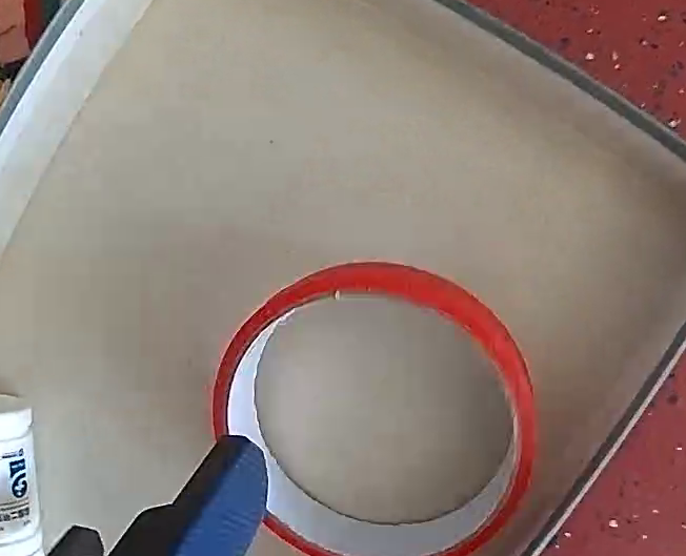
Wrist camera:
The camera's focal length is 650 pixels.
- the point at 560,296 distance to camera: 7 inches
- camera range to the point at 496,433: 7 inches
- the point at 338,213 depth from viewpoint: 8 inches
